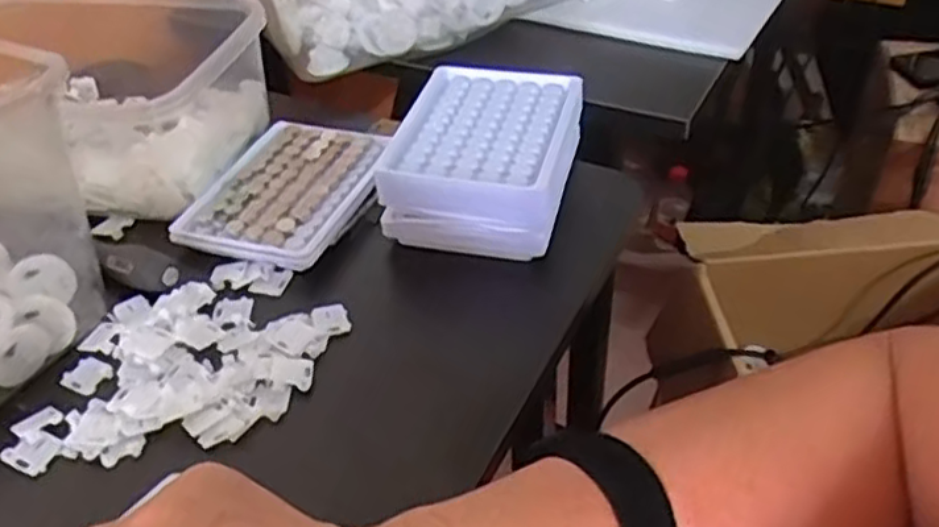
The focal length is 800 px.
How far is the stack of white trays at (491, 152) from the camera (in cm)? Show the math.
Opposite edges: (374, 165), (572, 165)
True size ≈ 12.2 cm
Size in pixels = 572 − 374 = 198 px
Depth = focal length × true size ÷ size in pixels = 800 × 12.2 ÷ 198 = 49.3 cm
